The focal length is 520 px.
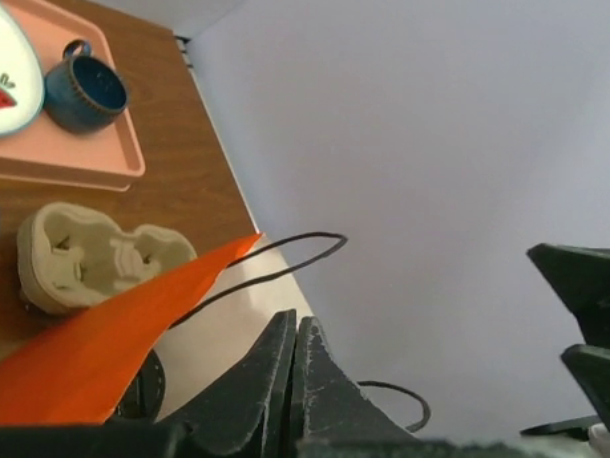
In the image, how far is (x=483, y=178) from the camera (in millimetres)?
805

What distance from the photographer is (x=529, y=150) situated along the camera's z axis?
2.526ft

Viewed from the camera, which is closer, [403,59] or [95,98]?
[95,98]

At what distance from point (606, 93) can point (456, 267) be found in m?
0.336

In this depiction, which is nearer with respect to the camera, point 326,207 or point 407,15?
point 407,15

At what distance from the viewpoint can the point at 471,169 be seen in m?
0.812

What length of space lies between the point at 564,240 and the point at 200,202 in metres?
0.559

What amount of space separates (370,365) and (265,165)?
0.891 m

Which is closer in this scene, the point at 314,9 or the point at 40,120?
the point at 40,120

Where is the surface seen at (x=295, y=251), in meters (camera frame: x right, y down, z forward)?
(-0.017, 0.042, 0.963)

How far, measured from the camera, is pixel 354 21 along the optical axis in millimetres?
874

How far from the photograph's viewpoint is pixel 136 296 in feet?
1.284

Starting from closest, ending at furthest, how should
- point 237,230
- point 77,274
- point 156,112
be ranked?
point 77,274, point 156,112, point 237,230

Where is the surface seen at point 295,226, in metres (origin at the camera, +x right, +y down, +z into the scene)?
(-0.017, -0.005, 0.960)

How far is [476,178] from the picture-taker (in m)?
0.810

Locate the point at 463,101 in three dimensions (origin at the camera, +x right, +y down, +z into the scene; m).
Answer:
(0.249, -0.201, 0.807)

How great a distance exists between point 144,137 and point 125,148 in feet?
0.271

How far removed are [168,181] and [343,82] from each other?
1.132ft

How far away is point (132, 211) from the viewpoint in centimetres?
68.4

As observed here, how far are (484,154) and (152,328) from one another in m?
0.647

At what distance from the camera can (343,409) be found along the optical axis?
3.20 inches

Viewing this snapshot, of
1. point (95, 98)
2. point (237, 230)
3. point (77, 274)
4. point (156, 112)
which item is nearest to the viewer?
point (77, 274)

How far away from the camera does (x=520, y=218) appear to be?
78.5cm
